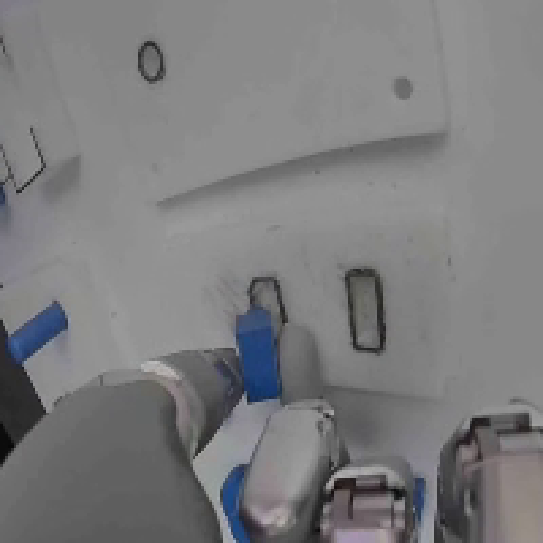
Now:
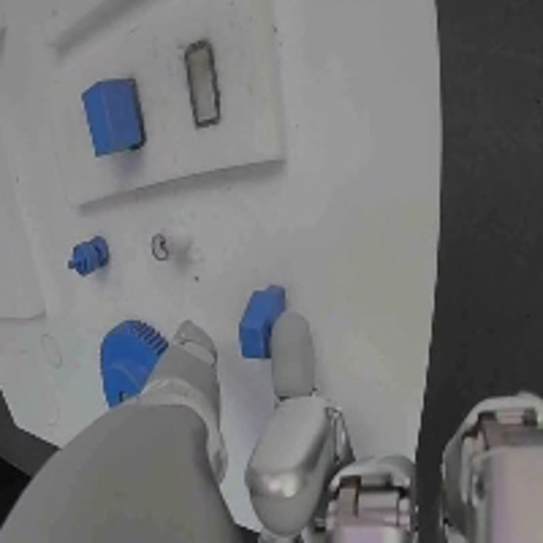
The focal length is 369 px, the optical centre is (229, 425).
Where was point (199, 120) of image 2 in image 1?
[358, 343]
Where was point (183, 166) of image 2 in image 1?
[335, 379]
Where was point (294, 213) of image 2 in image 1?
[445, 431]
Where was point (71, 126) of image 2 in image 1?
[191, 298]
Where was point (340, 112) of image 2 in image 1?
[505, 361]
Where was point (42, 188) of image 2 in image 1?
[147, 331]
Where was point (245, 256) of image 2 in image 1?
[390, 451]
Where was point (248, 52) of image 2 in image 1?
[423, 296]
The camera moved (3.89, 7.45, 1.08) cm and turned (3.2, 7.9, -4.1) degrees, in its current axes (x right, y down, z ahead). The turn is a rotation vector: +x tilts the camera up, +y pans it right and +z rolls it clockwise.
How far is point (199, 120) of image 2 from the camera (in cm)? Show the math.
Same point in image 1: (358, 343)
Lens distortion: too large to triangulate
Depth by eye ≈ 11.4 cm
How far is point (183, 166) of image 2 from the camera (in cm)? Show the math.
Same point in image 1: (335, 379)
Lens distortion: too large to triangulate
Depth by eye ≈ 12.6 cm
